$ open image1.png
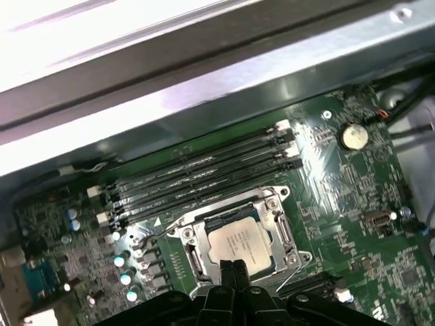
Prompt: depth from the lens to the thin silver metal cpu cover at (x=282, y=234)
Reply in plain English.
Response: Approximately 0.208 m.

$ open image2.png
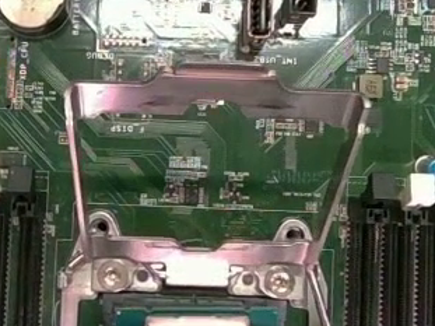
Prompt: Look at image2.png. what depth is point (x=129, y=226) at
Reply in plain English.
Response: Looks like 0.159 m.

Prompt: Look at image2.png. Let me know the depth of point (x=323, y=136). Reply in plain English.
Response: It's about 0.165 m away.

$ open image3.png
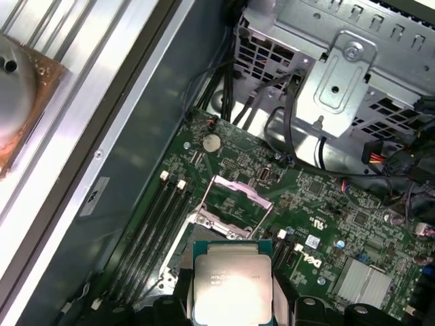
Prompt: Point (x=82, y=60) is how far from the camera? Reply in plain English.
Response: Approximately 0.332 m.

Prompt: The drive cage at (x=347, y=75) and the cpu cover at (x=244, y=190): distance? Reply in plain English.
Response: Estimated: 0.147 m.

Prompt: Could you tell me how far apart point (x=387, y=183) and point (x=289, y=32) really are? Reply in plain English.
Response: The distance is about 0.191 m.

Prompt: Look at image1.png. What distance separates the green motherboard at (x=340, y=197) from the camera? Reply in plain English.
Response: It's 0.214 m away.

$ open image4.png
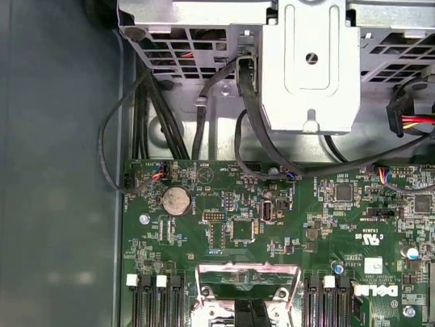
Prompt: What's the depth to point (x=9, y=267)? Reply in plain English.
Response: 0.119 m, roughly.

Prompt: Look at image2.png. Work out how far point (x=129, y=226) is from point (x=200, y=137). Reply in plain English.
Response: Just about 0.033 m.

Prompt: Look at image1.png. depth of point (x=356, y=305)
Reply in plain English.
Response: It's about 0.216 m away.

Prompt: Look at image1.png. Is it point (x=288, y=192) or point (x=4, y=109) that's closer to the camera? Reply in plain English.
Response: The closer one is point (x=4, y=109).

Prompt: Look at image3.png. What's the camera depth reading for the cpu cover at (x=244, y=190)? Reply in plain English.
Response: Around 0.293 m.

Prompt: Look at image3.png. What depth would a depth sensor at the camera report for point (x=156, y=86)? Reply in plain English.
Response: I'd estimate 0.174 m.

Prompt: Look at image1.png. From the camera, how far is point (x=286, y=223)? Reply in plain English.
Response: Estimated at 0.208 m.

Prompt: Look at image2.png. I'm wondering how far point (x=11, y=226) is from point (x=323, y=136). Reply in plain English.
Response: Roughly 0.094 m in a straight line.

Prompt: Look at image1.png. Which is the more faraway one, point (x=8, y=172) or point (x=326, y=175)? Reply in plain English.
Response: It's point (x=326, y=175).

